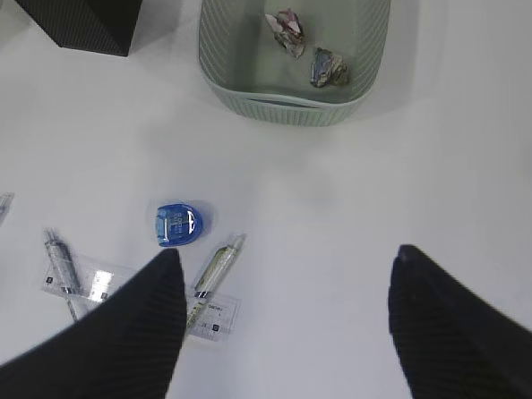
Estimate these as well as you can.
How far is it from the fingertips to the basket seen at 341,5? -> Around 0.401 metres, I'd say.
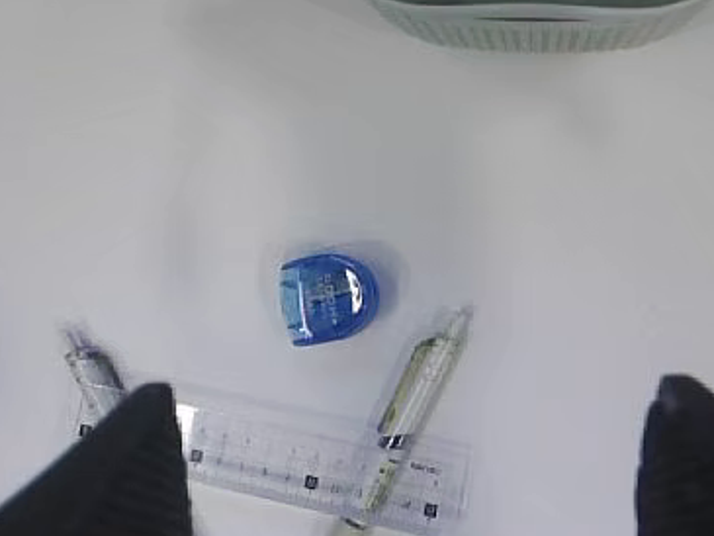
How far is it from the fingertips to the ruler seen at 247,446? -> Around 0.308 metres, I'd say.
